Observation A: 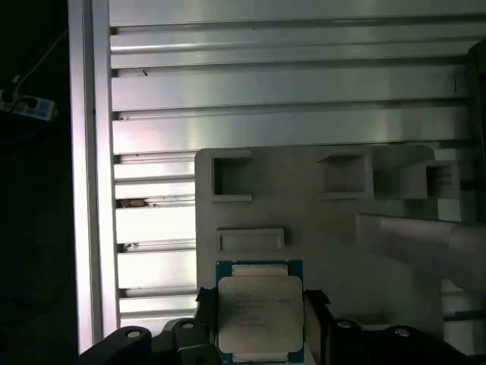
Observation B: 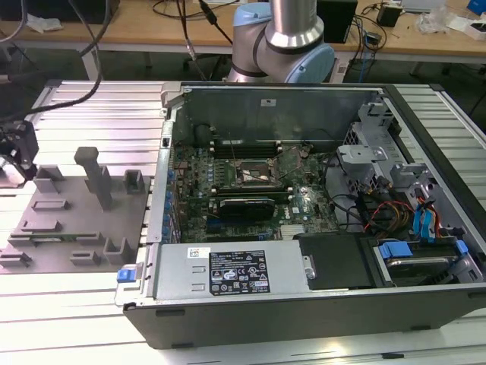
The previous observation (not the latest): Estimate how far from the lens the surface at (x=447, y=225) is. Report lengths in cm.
14.6 cm.
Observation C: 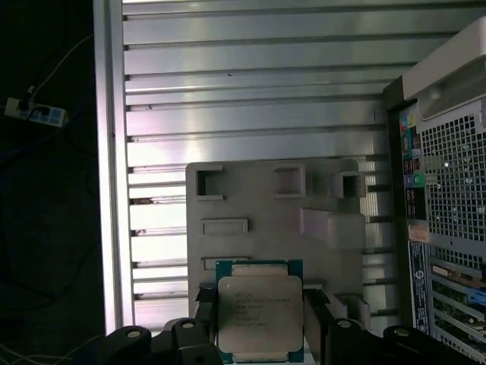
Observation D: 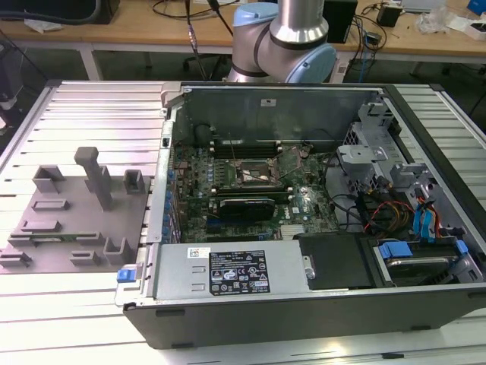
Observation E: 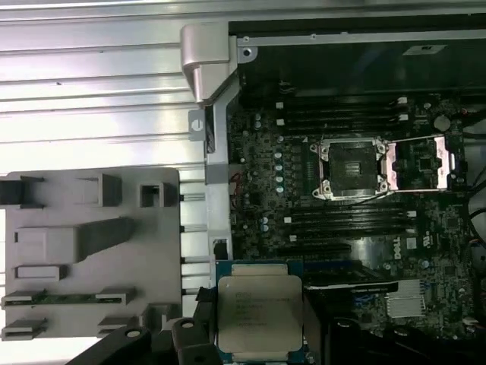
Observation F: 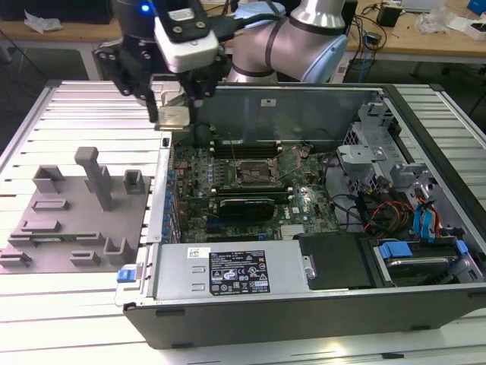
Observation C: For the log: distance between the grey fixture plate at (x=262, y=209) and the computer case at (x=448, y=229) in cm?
About 19.7 cm apart.
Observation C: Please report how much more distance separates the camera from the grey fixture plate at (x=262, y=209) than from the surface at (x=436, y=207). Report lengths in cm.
Depth difference is 6.1 cm.
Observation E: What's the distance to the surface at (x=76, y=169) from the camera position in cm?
About 37.9 cm.
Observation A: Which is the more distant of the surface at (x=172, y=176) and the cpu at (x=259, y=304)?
The surface at (x=172, y=176) is the more distant one.
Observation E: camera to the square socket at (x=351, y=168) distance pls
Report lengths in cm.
36.7 cm.
